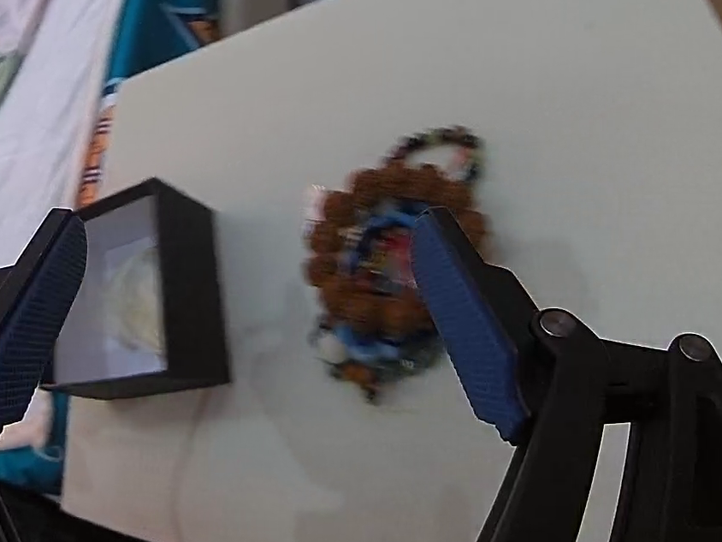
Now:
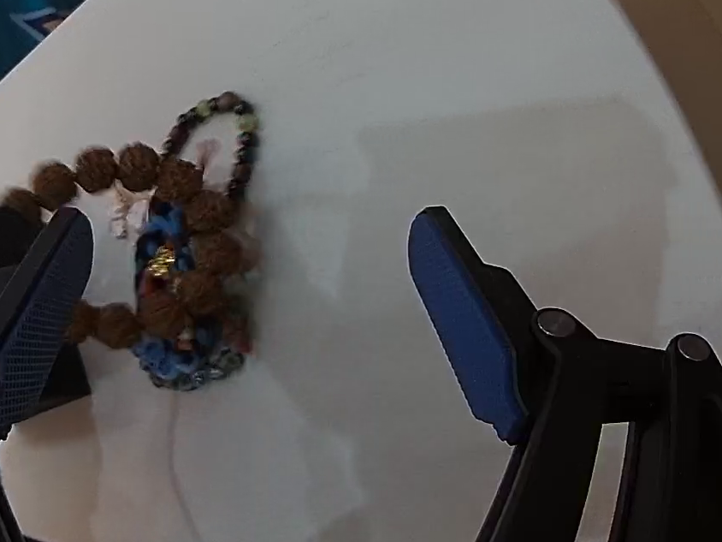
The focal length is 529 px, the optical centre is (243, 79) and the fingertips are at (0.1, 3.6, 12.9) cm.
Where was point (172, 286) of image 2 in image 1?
[386, 284]
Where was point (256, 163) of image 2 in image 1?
[475, 193]
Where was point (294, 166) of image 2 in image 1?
[513, 204]
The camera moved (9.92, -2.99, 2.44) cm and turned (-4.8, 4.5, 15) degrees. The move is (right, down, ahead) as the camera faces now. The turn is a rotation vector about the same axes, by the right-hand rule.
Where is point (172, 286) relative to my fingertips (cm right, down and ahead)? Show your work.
Match in image 1: (386, 284)
Lens distortion: too large to triangulate
Depth by eye ≈ 19.3 cm
Right of the camera ≈ -2.8 cm
Down from the camera ≈ 8.0 cm
Offset = (right, down, depth) - fingertips = (-2.8, 8.0, 19.3) - (0.1, 3.6, 12.9) = (-2.9, 4.4, 6.4) cm
Between the fingers? no
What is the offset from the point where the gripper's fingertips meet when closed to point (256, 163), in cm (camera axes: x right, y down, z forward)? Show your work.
Match in image 1: (475, 193)
Lens distortion: too large to triangulate
Depth by eye ≈ 22.7 cm
Right of the camera = (x - centre x) · depth / focal length = (256 - 243) · 22.7 / 529 = 0.6 cm
Down from the camera = (y - centre y) · depth / focal length = (163 - 79) · 22.7 / 529 = 3.6 cm
Offset = (right, down, depth) - fingertips = (0.6, 3.6, 22.7) - (0.1, 3.6, 12.9) = (0.5, 0.0, 9.8) cm
Between the fingers? no
